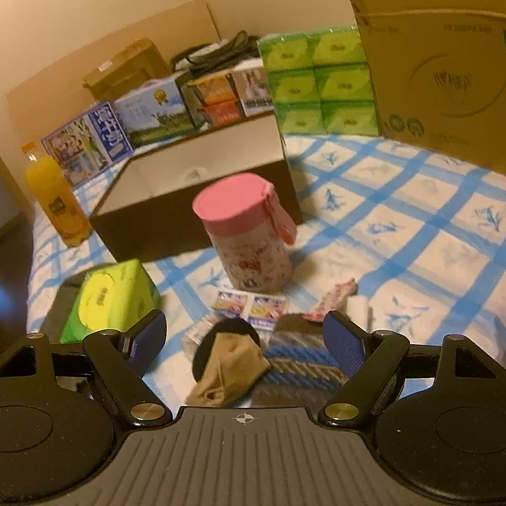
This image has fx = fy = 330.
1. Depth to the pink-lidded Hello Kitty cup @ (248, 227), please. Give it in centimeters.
About 36.6 cm.
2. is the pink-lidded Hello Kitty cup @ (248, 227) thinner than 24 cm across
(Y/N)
Y.
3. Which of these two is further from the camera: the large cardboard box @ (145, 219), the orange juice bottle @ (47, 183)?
The orange juice bottle.
